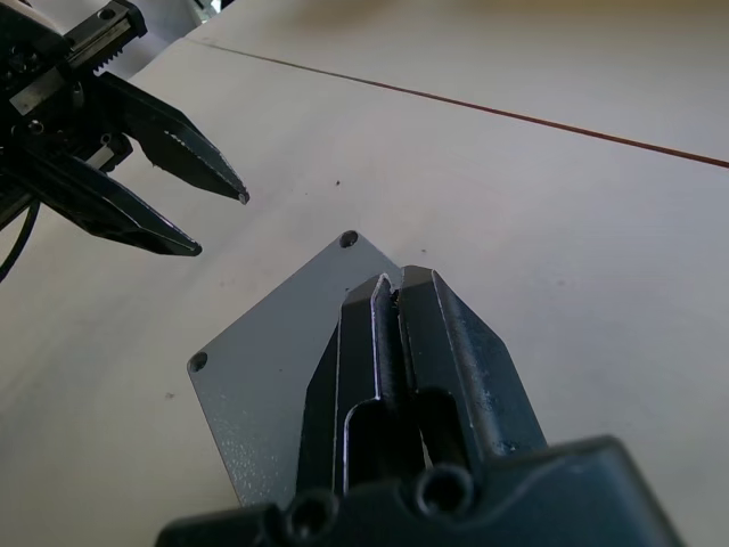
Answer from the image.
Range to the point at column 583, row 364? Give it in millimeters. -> The depth is 155 mm.
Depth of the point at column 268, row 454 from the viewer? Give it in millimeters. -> It's about 103 mm away.
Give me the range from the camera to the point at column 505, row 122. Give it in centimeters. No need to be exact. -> I'd say 25 cm.
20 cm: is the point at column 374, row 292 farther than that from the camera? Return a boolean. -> False
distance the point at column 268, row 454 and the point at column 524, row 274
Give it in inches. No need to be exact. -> Just about 5 in.
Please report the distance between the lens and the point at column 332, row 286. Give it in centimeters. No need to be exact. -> The point at column 332, row 286 sits about 13 cm away.
